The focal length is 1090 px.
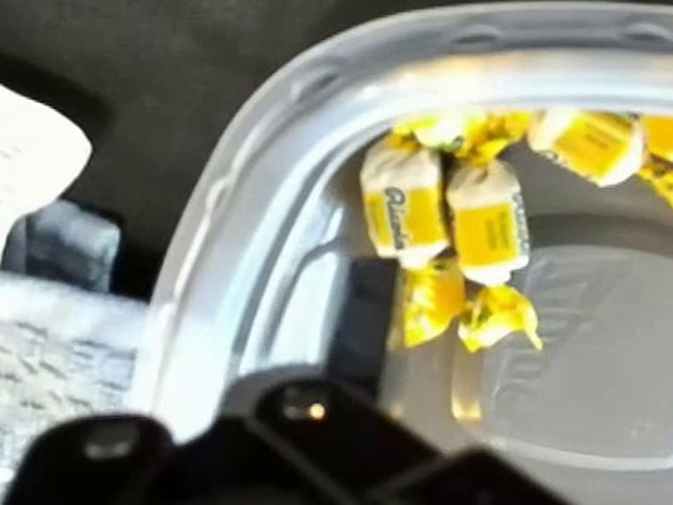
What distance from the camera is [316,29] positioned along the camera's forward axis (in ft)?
0.677

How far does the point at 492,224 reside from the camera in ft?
0.654

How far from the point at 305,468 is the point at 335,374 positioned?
0.063ft

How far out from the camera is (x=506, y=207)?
0.653ft

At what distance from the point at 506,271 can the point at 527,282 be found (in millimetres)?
18

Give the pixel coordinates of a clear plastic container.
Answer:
[646, 24]

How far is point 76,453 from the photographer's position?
0.111 m

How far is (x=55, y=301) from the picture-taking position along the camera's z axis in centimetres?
21.1

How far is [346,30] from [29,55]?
0.197ft

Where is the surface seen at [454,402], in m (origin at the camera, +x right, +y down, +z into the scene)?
(0.026, 0.033, 0.238)

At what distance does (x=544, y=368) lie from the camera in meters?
0.234

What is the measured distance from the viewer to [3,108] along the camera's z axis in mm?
208

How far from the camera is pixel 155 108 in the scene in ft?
0.711

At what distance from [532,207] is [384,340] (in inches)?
3.61

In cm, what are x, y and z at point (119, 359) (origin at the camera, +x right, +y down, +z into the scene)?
(-4.0, 2.0, 21.7)
